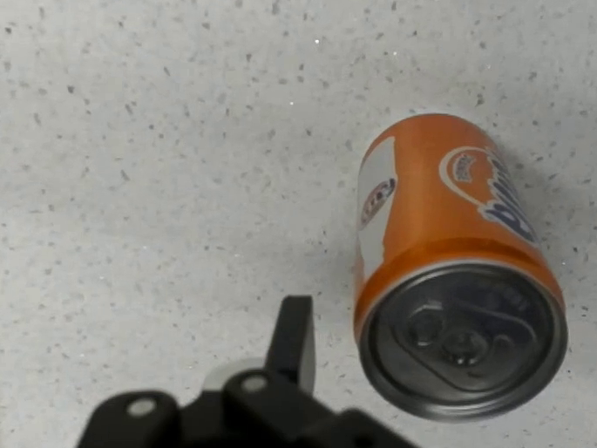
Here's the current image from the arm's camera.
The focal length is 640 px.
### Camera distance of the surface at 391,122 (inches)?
About 9.5 inches

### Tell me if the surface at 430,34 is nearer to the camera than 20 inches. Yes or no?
Yes

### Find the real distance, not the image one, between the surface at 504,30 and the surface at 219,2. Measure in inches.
About 3.9 inches

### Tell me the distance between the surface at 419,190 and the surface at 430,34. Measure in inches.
About 2.8 inches

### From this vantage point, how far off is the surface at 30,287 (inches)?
About 11.6 inches

